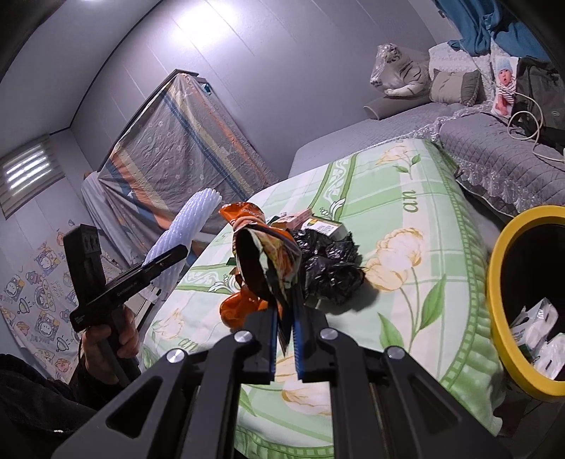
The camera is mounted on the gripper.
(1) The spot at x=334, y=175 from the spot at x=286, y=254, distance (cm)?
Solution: Around 52.7 cm
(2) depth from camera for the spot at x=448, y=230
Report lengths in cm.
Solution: Around 22.2 cm
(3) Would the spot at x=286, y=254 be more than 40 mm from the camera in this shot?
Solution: Yep
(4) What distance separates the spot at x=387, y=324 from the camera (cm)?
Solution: Around 18.3 cm
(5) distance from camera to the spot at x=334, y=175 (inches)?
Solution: Around 22.5 in
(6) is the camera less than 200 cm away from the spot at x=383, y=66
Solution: Yep
